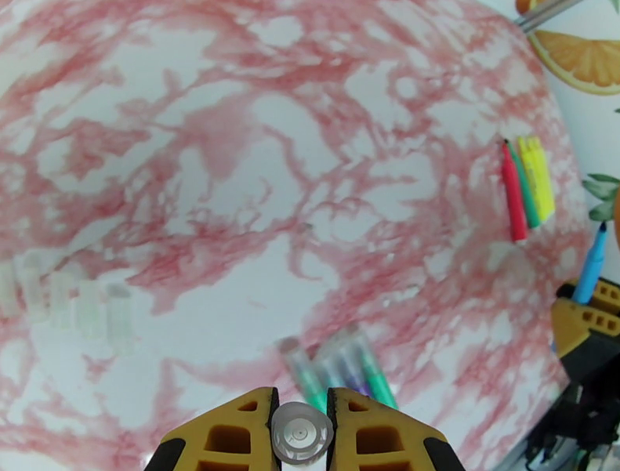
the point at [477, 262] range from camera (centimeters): 30.4
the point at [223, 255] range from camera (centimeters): 21.1
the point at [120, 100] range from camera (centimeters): 19.3
